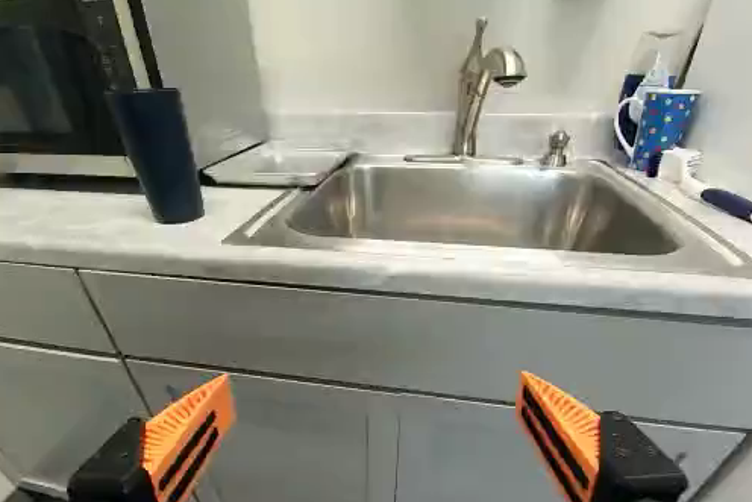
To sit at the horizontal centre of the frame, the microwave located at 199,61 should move right.
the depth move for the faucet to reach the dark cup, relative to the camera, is closer
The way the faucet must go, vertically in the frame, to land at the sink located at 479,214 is down.
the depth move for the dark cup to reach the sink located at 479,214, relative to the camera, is farther
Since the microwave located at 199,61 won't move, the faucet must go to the left in the image to meet it.
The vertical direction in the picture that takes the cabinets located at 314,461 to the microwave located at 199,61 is up.
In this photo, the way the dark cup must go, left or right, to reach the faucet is right.
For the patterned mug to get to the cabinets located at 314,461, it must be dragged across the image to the left.
